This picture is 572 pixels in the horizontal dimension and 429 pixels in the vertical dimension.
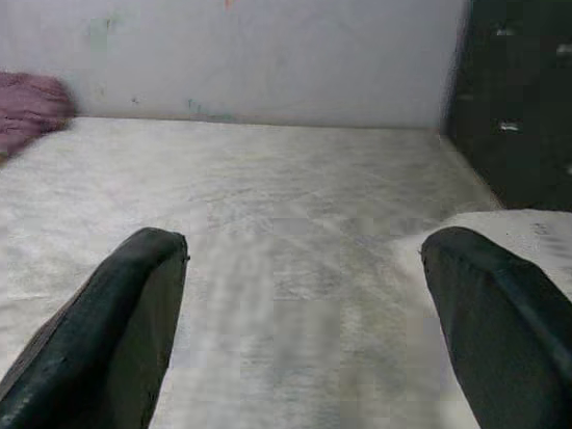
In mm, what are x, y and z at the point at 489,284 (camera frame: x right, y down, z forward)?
(37, 13, 77)

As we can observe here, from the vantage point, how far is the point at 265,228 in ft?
2.834

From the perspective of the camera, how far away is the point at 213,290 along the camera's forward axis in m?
0.701

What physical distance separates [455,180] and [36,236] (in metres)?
0.955

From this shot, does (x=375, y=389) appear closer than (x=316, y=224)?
Yes

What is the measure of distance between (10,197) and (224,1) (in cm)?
81.0

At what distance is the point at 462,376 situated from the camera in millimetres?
88

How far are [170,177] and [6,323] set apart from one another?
51.7 centimetres

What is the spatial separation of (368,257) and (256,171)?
1.374 ft

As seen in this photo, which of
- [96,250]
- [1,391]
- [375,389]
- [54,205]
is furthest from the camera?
[54,205]

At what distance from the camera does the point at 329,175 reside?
1.085 m

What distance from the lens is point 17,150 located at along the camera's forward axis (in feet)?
3.808

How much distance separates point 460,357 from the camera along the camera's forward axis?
0.090 metres

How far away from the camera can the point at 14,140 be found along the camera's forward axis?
1165mm

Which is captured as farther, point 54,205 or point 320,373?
point 54,205

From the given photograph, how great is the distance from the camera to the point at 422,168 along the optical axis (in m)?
1.124

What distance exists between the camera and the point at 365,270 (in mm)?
761

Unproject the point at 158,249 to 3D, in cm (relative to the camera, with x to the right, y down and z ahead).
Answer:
(-2.6, 0.7, 8.5)

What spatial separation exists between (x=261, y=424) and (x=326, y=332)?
17.3 cm

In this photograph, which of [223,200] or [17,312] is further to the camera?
[223,200]

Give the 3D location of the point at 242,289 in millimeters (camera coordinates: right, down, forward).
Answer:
(-72, 125, 706)

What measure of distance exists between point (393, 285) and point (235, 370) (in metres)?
0.312

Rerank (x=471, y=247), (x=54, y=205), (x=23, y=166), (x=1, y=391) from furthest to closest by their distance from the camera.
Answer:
(x=23, y=166), (x=54, y=205), (x=471, y=247), (x=1, y=391)
